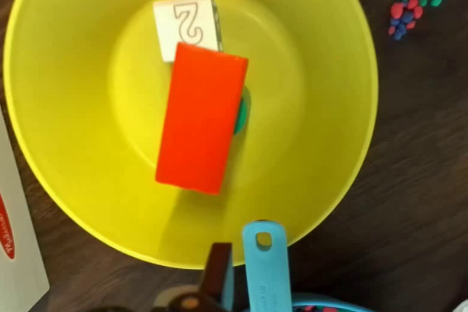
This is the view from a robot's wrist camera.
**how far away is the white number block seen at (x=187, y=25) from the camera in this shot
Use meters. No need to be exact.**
The z-distance from the camera to the white number block seen at (x=187, y=25) is 0.23 meters.

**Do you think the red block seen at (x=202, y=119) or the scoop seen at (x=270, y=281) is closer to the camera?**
Of the two, the red block seen at (x=202, y=119) and the scoop seen at (x=270, y=281), the one nearest the camera is the red block.

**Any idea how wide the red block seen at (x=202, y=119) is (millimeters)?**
The width across the red block seen at (x=202, y=119) works out to 29 millimeters.

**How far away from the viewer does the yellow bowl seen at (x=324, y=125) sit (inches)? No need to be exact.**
The camera is separated from the yellow bowl seen at (x=324, y=125) by 10 inches.

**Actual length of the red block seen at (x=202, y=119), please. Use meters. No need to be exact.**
The object referred to as the red block seen at (x=202, y=119) is roughly 0.06 meters long.

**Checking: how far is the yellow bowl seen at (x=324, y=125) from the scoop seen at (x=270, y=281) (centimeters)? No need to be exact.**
The scoop seen at (x=270, y=281) lies at a distance from the yellow bowl seen at (x=324, y=125) of about 9 centimeters.

